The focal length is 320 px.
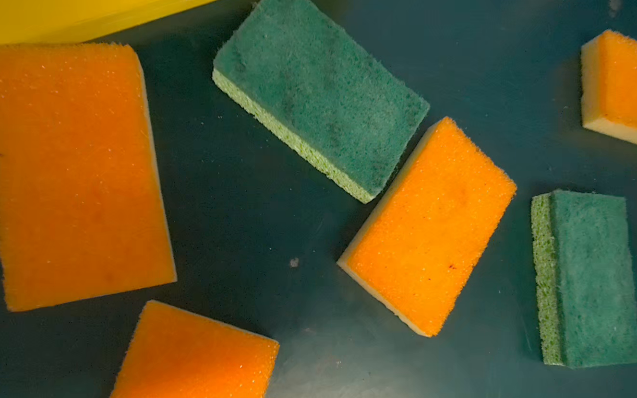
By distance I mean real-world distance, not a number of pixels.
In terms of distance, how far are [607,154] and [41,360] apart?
0.422 meters

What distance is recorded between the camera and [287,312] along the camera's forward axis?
0.601 feet

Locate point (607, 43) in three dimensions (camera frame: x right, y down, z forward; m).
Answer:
(0.226, -0.110, 0.282)

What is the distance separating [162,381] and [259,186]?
11.0 cm

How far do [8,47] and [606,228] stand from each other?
37.6 cm

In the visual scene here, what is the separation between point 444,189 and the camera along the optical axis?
0.210 m

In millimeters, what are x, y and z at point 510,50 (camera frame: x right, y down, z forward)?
(152, -107, 282)

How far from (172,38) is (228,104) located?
0.047 metres

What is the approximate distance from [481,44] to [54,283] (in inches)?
12.36

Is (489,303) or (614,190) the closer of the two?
(489,303)

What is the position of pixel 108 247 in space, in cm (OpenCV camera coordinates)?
(-10.0, 2.2, 14.9)

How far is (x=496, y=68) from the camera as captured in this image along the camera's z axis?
0.896 feet

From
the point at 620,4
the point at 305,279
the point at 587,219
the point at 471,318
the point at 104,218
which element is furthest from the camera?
the point at 620,4

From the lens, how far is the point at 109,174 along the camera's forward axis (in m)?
0.157

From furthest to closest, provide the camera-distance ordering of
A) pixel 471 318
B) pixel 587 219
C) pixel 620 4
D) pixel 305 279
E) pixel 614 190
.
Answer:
pixel 620 4 > pixel 614 190 > pixel 587 219 > pixel 471 318 > pixel 305 279

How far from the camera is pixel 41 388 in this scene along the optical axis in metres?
0.142

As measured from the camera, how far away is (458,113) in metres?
0.253

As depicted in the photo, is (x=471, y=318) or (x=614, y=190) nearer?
(x=471, y=318)

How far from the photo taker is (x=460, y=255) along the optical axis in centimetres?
20.2

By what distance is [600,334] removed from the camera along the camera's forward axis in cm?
22.1

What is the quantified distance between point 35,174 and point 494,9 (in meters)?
0.327

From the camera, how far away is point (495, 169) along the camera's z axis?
22.5 cm

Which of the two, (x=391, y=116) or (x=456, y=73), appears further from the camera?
(x=456, y=73)
